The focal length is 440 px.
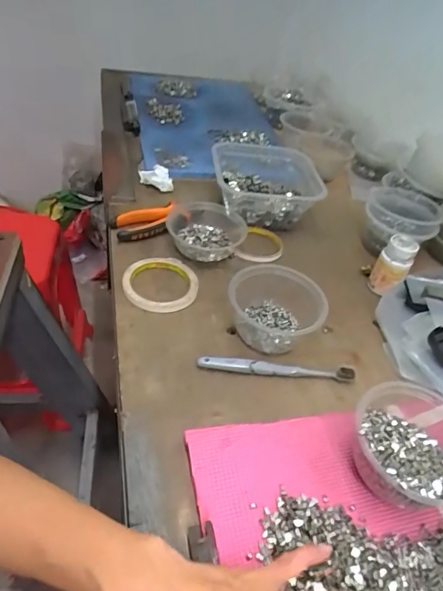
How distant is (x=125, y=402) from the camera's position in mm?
445

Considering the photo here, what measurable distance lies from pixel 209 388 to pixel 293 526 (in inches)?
6.37

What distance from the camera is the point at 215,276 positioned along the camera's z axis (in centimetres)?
60.4

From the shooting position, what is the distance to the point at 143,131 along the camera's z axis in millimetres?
862

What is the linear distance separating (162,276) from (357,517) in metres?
0.363

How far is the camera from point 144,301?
1.767 feet

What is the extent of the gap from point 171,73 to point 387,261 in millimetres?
764

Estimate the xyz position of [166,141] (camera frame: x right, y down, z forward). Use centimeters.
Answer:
(-11.0, -30.5, 86.3)

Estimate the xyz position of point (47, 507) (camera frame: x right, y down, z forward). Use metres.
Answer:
(-0.121, 0.147, 0.302)

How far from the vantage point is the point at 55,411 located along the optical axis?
103.2 centimetres

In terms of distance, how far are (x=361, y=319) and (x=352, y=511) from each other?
27.3 cm

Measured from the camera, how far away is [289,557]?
316mm

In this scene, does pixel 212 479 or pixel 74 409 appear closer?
pixel 212 479

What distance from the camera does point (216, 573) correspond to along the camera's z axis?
11.60 inches

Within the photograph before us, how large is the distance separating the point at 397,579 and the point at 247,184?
58.7 centimetres

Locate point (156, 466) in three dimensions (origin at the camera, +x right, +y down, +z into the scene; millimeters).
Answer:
(-60, 157, 401)

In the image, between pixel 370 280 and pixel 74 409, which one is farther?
pixel 74 409

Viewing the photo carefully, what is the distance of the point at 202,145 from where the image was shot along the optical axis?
2.776ft

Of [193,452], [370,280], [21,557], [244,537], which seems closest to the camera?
[21,557]

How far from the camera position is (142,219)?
2.161 feet

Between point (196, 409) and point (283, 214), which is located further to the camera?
point (283, 214)

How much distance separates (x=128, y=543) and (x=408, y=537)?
0.795 feet

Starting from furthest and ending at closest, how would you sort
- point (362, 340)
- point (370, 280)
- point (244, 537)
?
point (370, 280) → point (362, 340) → point (244, 537)
